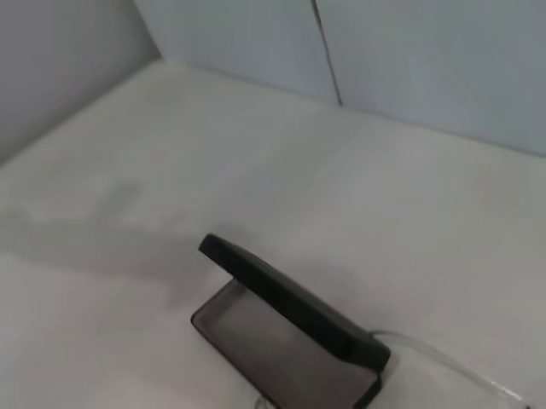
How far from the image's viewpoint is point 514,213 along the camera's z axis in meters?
0.44

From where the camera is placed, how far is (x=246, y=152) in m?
0.61

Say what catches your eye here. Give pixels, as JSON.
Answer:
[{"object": "case", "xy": [289, 331]}, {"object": "glasses", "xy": [452, 361]}]

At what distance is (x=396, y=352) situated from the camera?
38.5 centimetres

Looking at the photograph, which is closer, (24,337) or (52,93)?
(24,337)

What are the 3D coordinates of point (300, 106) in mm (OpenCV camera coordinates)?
(28, -126, 649)

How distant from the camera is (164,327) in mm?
456

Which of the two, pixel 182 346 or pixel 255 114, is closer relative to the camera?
pixel 182 346

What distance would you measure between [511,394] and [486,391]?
15 mm

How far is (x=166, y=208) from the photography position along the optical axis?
0.58 metres

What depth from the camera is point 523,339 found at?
365 millimetres

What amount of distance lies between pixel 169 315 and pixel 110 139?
0.37 meters

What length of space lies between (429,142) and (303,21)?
7.56 inches

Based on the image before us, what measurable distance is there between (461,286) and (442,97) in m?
0.20

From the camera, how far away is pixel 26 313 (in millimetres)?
522

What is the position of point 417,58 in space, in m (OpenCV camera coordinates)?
(0.131, -0.140, 0.491)

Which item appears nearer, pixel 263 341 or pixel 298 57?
pixel 263 341

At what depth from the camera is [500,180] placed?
47.3 centimetres
